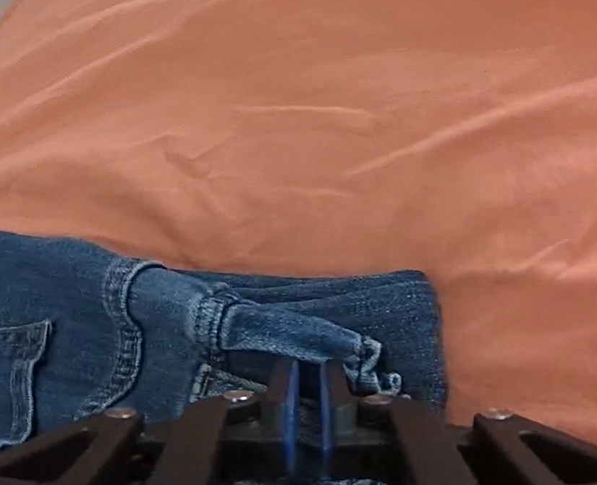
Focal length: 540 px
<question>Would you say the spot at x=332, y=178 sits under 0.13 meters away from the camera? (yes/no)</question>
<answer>no</answer>
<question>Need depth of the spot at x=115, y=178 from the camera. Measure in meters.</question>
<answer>0.272 meters</answer>
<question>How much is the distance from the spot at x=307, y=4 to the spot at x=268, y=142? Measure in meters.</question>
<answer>0.088 meters</answer>
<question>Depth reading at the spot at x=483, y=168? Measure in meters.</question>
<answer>0.181 meters</answer>
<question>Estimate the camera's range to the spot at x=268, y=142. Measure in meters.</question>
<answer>0.234 meters</answer>
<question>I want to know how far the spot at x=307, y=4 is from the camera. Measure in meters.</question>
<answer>0.265 meters</answer>
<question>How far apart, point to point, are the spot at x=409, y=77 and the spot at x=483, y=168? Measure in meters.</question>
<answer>0.058 meters</answer>
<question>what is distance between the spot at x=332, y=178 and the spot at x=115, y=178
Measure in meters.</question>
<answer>0.126 meters</answer>
